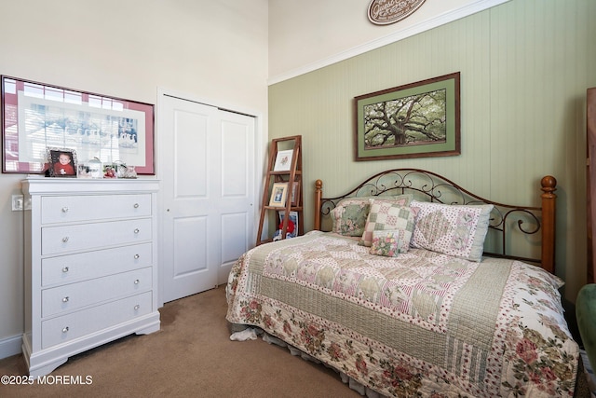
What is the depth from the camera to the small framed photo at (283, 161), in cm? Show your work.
Opposite edges: (283, 150), (283, 171)
True size across the line of sight ≈ 24.8 cm
Size in pixels = 171 − 150 = 21 px
Focal length ≈ 280 px
Distance from the camera = focal length × true size ÷ size in pixels = 280 × 24.8 ÷ 21 = 330.7 cm
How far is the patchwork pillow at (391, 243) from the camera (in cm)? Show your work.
Opposite edges: (369, 249), (407, 249)
True size across the line of sight ≈ 26.0 cm
Size in pixels = 407 − 369 = 38 px
Distance from the camera = focal length × true size ÷ size in pixels = 280 × 26.0 ÷ 38 = 191.6 cm
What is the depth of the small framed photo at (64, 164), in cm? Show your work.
Opposite edges: (62, 148), (62, 177)
True size across the line of sight ≈ 19.9 cm
Size in pixels = 177 − 148 = 29 px
Distance from the camera = focal length × true size ÷ size in pixels = 280 × 19.9 ÷ 29 = 192.1 cm
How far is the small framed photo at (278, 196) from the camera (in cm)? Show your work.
Opposite edges: (280, 182), (276, 207)
True size across the line of sight ≈ 29.5 cm
Size in pixels = √((280 − 276)² + (207 − 182)²) = 25 px
Distance from the camera = focal length × true size ÷ size in pixels = 280 × 29.5 ÷ 25 = 330.4 cm
